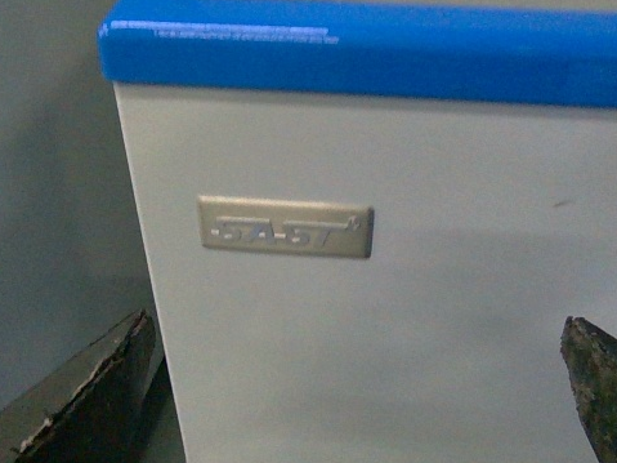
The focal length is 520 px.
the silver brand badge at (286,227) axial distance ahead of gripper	4.8 inches
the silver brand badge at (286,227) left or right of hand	left
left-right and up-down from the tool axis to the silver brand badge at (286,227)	left by 0.8 inches; down by 1.9 inches
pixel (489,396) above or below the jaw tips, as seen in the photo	below
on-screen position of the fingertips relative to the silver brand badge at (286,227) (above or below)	below
